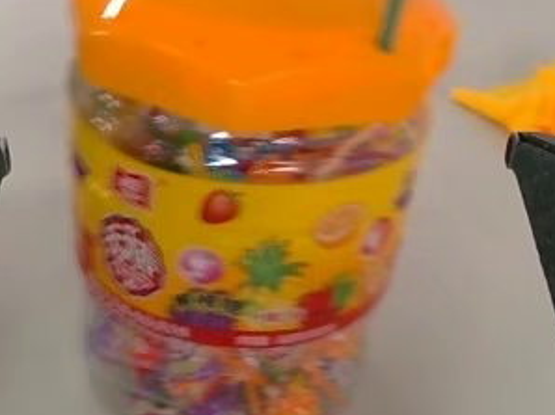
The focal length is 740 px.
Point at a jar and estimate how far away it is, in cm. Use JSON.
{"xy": [248, 133], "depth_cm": 23.1}
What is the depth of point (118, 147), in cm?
25.4
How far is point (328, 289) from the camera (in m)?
0.27
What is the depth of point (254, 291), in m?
0.26
